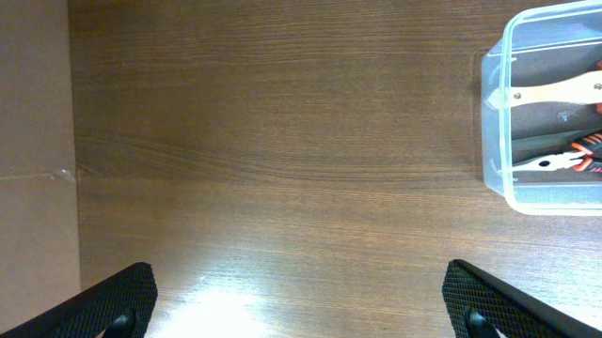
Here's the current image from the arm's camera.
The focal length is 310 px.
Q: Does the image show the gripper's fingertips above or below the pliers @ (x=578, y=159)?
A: below
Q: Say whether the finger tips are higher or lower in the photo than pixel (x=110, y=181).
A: lower
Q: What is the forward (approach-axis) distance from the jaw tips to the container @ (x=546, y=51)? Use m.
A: approximately 0.305 m
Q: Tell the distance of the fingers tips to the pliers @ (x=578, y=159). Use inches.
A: approximately 15.6 in
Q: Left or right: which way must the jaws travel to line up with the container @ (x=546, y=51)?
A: right
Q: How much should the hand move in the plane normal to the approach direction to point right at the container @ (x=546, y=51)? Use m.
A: right by 0.283 m, then up by 0.043 m
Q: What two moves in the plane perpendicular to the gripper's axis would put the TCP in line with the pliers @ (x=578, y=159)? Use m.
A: right by 0.308 m, then down by 0.065 m
